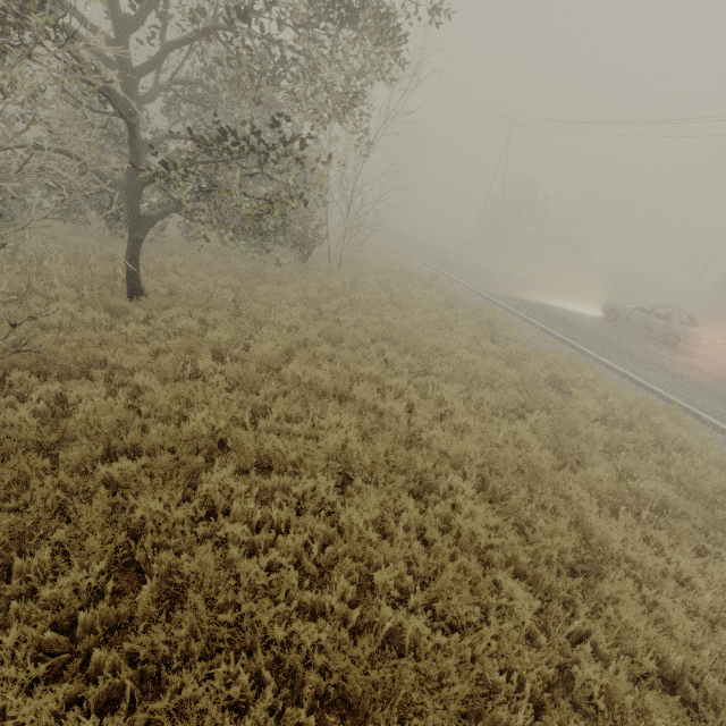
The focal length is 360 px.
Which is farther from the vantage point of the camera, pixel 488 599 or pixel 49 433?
pixel 49 433

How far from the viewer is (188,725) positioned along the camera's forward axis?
8.51ft

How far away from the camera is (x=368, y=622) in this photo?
12.7ft

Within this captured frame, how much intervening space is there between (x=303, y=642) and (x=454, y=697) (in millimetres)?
1360

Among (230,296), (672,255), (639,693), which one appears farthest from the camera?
(672,255)

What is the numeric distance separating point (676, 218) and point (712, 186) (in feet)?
21.9

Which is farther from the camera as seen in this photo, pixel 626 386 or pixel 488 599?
pixel 626 386

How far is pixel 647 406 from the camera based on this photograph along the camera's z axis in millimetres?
8398

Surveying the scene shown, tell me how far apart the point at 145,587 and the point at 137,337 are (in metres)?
6.03

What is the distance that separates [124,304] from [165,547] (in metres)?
6.71

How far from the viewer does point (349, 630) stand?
3.76m

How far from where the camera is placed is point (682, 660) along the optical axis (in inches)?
147

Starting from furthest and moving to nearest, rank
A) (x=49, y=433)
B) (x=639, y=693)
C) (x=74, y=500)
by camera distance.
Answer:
(x=49, y=433), (x=74, y=500), (x=639, y=693)

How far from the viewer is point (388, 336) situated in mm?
10633

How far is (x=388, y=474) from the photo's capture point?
5086 millimetres

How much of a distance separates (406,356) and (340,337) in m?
2.24

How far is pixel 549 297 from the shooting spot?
20031 millimetres

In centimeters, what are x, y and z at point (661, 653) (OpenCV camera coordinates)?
(318, 310, 387)

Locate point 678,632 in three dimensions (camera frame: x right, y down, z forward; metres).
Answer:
(3.45, 2.94, 3.96)

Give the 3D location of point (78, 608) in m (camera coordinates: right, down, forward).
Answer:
(-2.74, 2.37, 3.50)

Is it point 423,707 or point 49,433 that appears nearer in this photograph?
point 423,707
